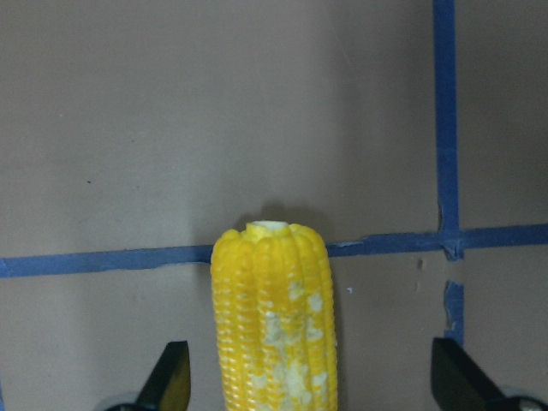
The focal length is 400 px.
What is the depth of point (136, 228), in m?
0.20
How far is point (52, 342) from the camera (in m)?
0.20
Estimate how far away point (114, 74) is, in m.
0.19
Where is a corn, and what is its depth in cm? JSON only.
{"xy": [271, 273], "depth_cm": 15.1}
